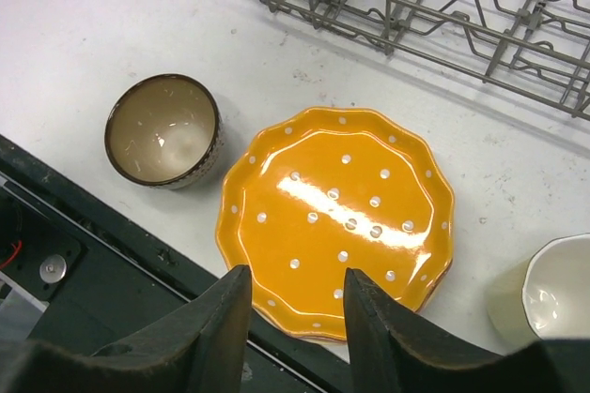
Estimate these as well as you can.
**Which way to the orange plate located at [338, 196] from the tool tip, left or right?**
right

**How far must the jaws travel forward to reach the level of the orange plate located at [338, 196]?**
16.2 centimeters

**How far ahead of the fingertips is the dark brown bowl located at [164, 122], measured along the gripper's pointing direction?**
27.1 centimeters

**Test item: indicate whether the dark brown bowl located at [164, 122] is located left or right of the gripper.**
left

